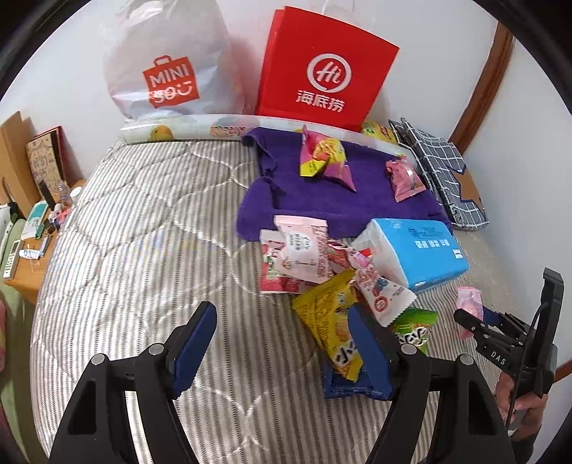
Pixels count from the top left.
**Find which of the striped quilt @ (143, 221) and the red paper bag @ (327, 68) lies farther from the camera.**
the red paper bag

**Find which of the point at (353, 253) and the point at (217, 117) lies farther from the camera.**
the point at (217, 117)

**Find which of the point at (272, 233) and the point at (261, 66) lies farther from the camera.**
the point at (261, 66)

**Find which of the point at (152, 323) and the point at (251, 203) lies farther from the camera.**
the point at (251, 203)

